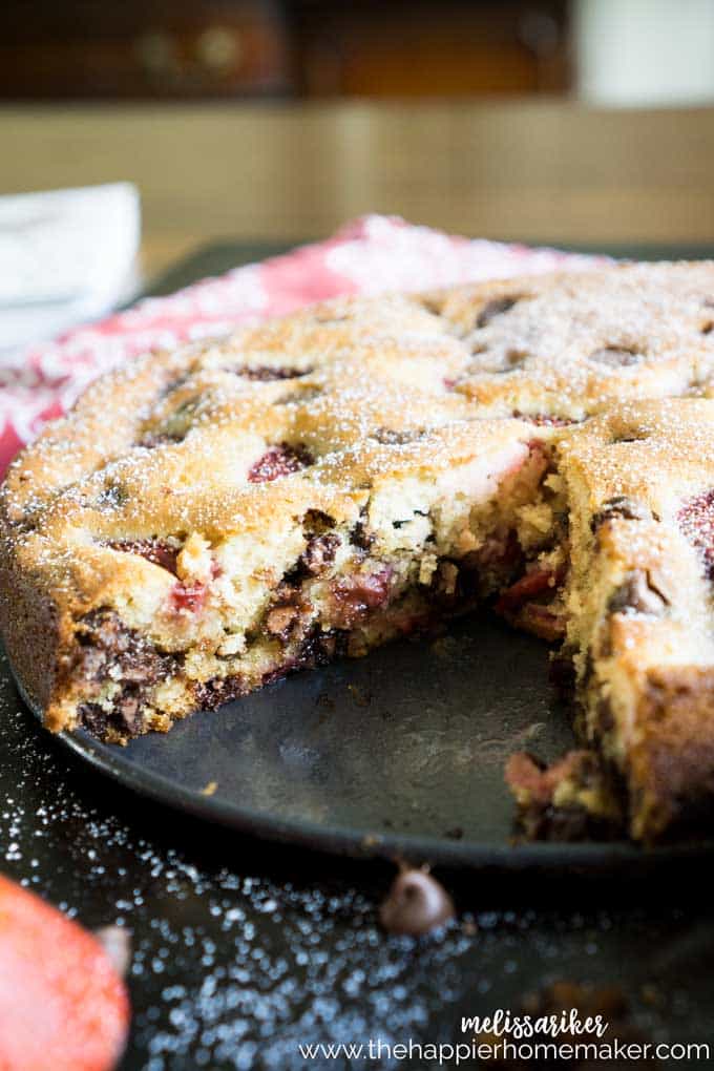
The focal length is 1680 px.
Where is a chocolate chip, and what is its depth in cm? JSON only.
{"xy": [416, 904], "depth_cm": 24.3}
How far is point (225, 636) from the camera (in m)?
0.31
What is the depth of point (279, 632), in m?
0.31
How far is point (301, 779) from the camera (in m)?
0.28
